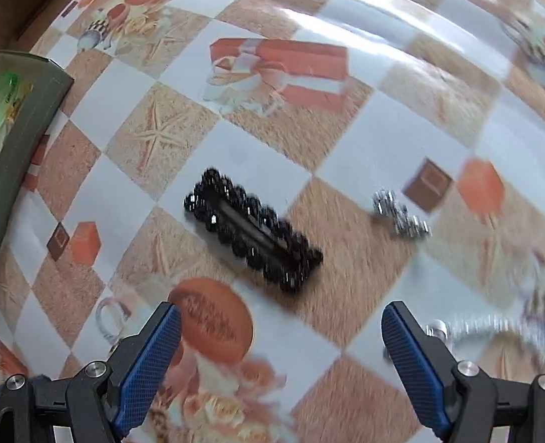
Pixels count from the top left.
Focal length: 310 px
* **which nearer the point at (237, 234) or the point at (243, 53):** the point at (237, 234)
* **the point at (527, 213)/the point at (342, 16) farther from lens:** the point at (342, 16)
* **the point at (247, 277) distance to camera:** 0.158 metres
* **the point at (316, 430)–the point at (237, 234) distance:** 0.114 metres
